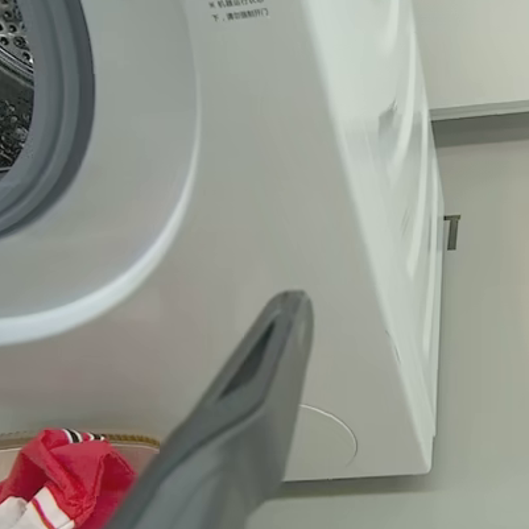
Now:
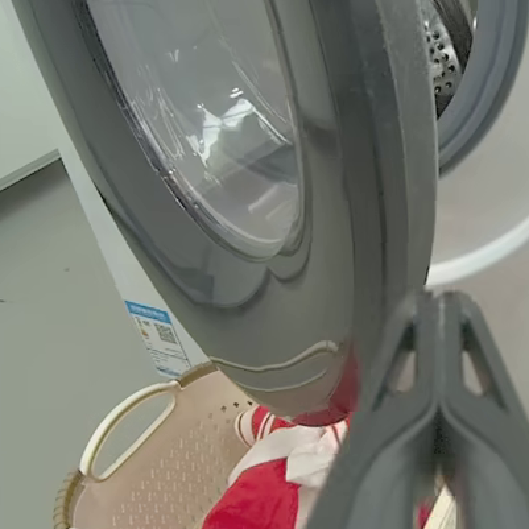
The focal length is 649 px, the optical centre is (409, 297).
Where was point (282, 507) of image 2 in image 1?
out of view
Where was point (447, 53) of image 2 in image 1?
[15, 51]
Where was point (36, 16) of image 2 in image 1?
out of view
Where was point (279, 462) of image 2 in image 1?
out of view
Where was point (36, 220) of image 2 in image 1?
out of view
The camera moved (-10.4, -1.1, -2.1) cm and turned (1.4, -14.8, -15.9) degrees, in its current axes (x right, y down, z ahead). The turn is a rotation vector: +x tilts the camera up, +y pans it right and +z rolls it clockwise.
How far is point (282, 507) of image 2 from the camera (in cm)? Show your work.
In image 1: out of view, so can't triangulate
Depth by eye ≈ 49.8 cm
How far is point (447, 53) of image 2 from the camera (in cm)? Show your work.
In image 1: (15, 51)
Lens distortion: small
With the camera's turn undone = (15, 51) rotated by (-1.4, 14.8, 15.9) degrees = (286, 25)
Shift in x = 286 - 447 = -161 px
Pixels from centre = 286 - 409 = -123 px
Depth = (focal length × move right - pixels from centre × move ahead) / shift = (649 × (-10.4) - (-123) × (-2.1)) / (-161) = (-6749.6 - 258.3) / (-161) = -7007.9 / (-161) = 43.5 cm
